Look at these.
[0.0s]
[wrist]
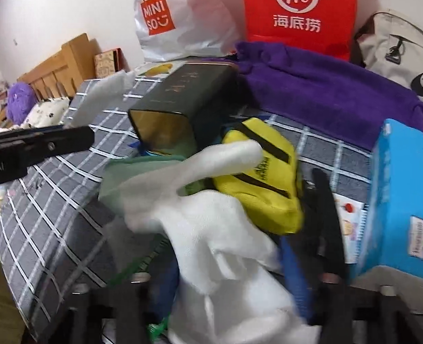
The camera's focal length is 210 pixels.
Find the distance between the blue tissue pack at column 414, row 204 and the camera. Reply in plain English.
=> Looks like 85 millimetres.
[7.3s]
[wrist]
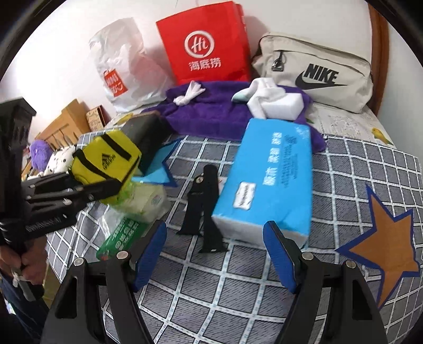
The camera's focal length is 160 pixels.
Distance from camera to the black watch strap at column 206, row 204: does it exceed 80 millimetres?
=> yes
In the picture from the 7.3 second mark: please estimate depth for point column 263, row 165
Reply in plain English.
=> Around 157 millimetres.
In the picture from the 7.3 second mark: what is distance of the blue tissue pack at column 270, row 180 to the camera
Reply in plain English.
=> 145 millimetres.
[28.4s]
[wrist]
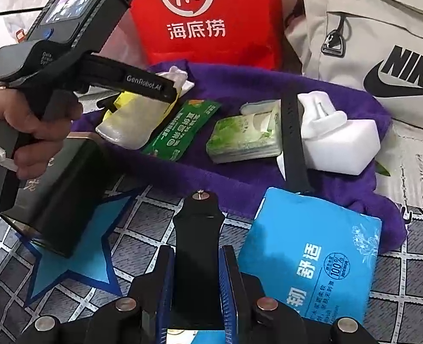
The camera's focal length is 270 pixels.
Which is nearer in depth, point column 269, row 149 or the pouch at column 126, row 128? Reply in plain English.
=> That's point column 269, row 149.
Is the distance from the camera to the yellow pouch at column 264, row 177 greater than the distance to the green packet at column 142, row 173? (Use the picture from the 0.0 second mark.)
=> yes
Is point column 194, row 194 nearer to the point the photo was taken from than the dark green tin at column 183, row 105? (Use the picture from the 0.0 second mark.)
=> yes
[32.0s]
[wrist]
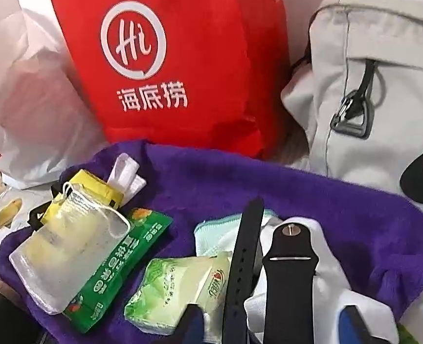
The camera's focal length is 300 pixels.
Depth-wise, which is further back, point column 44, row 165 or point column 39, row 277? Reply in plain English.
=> Point column 44, row 165.
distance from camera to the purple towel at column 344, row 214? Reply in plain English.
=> Roughly 217 millimetres.
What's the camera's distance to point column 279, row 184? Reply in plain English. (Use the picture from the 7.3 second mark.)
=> That's 140 millimetres.
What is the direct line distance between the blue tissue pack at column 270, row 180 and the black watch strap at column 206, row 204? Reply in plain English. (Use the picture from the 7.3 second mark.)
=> Straight line: 92 millimetres.
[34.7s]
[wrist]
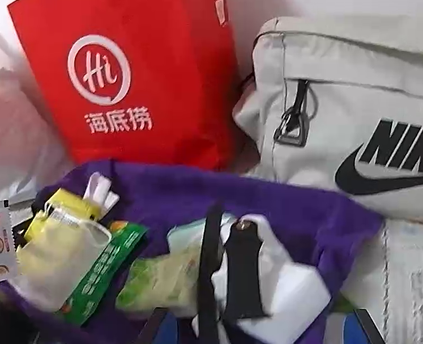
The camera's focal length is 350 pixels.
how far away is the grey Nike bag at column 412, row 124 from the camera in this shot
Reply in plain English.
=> Roughly 263 millimetres from the viewpoint.
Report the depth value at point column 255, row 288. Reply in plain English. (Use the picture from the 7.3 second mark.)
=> Roughly 135 millimetres from the viewpoint.
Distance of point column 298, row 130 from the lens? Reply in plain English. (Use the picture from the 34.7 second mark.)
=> 320 millimetres or so.
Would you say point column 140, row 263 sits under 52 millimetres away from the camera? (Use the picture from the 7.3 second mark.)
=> no
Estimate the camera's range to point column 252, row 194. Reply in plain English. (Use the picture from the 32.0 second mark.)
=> Depth: 266 millimetres.
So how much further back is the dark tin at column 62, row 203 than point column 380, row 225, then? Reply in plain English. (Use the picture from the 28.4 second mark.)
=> 67 millimetres more distance.
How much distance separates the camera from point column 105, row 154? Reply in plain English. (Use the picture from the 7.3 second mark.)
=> The camera is 172 millimetres from point column 105, row 154.
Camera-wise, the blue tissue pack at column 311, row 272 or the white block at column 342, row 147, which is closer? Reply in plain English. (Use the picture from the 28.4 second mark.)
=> the blue tissue pack
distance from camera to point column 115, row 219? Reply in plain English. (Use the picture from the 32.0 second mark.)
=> The depth is 263 millimetres.
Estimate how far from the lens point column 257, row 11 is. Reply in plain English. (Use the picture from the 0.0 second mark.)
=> The depth is 338 millimetres.
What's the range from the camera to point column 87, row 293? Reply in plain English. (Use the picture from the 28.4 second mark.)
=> Roughly 201 millimetres from the viewpoint.
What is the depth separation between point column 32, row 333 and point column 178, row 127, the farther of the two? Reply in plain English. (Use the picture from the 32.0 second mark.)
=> Roughly 111 millimetres.
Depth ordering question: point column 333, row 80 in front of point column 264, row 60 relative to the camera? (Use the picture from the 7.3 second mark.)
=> yes
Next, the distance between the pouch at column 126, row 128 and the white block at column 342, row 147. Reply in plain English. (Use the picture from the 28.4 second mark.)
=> Somewhere around 228 millimetres.
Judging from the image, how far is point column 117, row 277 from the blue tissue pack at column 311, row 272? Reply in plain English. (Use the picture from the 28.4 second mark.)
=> It comes to 162 millimetres.
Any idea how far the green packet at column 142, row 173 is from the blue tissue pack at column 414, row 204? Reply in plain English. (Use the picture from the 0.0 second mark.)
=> About 180 millimetres.
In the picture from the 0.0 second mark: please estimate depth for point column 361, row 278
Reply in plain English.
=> I'd estimate 91 millimetres.
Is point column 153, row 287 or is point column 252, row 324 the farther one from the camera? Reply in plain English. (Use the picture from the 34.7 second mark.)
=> That's point column 153, row 287.
